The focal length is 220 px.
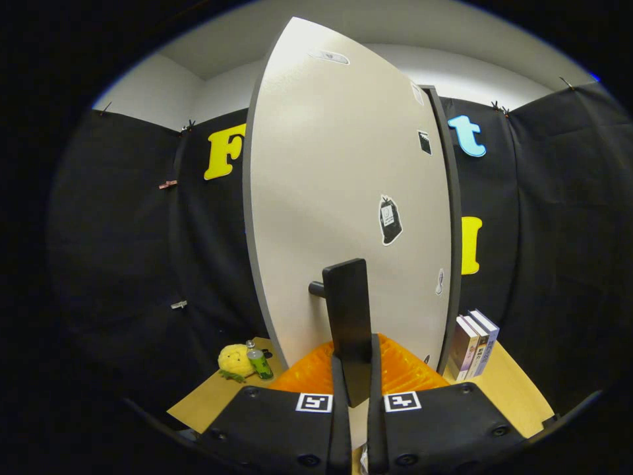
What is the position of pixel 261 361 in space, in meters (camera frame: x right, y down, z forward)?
(-0.201, 0.442, 0.572)

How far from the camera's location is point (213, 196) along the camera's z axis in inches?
36.46

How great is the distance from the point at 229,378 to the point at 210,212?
31.44 inches

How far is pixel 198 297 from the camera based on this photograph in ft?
3.217

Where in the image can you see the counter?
[513,389]

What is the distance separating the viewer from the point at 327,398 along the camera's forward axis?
6.3 centimetres

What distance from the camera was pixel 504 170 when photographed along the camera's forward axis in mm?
693

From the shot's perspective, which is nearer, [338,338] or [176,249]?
[338,338]

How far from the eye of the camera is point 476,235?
0.759 meters

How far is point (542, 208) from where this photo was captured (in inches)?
21.64

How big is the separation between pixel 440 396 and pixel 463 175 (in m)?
0.993

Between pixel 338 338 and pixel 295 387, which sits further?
pixel 338 338

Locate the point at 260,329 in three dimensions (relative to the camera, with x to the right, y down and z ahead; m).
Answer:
(-0.291, 0.497, 0.938)

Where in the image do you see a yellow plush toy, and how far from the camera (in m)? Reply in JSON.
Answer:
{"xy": [236, 361], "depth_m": 0.590}

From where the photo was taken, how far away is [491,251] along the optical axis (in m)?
0.749

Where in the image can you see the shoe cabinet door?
[336, 197]

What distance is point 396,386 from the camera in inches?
2.78

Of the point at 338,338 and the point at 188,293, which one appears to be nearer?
the point at 338,338

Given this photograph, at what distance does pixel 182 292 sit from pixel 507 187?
172.6 centimetres

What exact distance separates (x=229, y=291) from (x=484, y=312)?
4.122 ft
